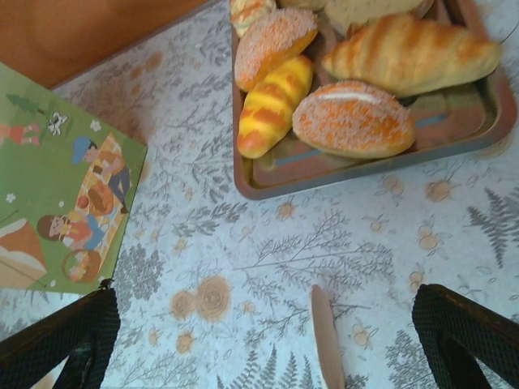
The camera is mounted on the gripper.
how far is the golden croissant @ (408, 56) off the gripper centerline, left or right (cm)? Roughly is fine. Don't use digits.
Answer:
Twelve centimetres right.
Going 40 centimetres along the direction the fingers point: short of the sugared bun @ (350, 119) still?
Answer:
No.
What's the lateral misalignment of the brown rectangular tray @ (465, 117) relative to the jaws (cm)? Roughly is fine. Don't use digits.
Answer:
Seventeen centimetres right.
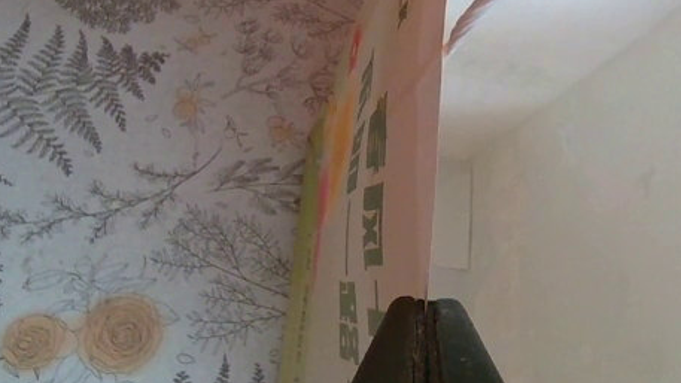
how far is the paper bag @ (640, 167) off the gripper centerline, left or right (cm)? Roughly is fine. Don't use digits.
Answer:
Nine centimetres right.
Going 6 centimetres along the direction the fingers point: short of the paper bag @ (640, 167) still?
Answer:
Yes.
